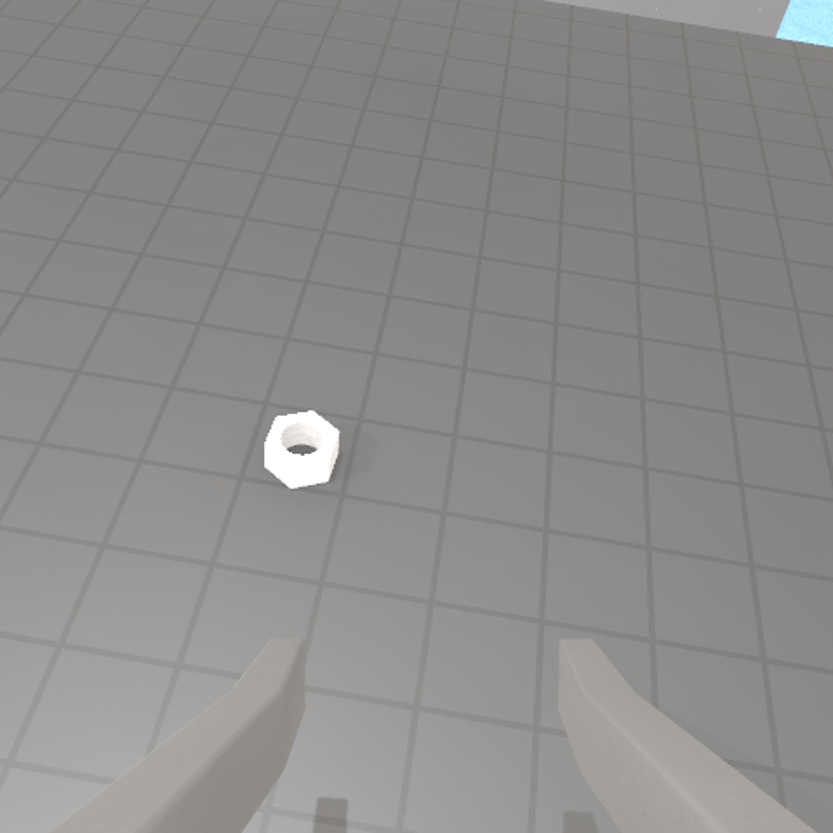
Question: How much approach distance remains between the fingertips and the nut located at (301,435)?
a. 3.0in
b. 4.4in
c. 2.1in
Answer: b

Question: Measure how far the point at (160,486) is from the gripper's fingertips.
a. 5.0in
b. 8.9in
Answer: a

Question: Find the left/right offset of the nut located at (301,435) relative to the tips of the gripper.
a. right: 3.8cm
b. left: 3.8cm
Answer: b

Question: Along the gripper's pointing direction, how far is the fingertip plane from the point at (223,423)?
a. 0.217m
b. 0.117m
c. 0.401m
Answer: b

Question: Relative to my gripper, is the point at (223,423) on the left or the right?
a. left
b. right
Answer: a

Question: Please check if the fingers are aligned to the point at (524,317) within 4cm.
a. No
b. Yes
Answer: a

